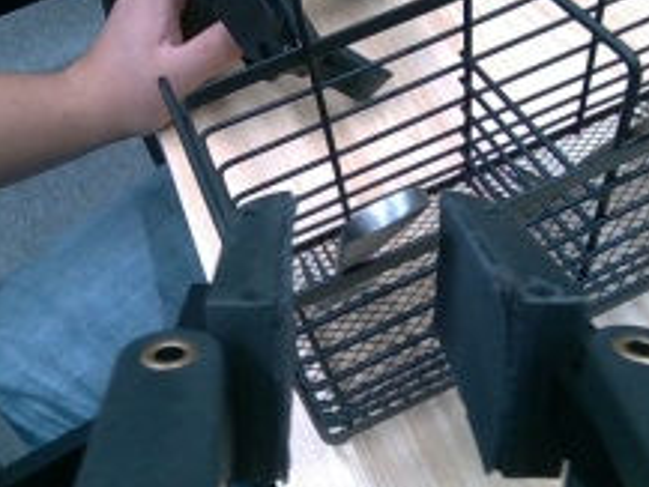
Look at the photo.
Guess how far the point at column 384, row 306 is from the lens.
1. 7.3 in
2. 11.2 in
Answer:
2. 11.2 in
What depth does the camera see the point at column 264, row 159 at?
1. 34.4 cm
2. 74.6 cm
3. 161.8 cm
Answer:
1. 34.4 cm
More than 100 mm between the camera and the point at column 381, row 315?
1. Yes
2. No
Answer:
1. Yes
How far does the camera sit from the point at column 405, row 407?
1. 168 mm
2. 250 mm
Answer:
2. 250 mm
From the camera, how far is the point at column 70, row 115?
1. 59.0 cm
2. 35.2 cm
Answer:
2. 35.2 cm
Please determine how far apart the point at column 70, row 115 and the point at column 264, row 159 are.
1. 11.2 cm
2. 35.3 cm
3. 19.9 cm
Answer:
1. 11.2 cm
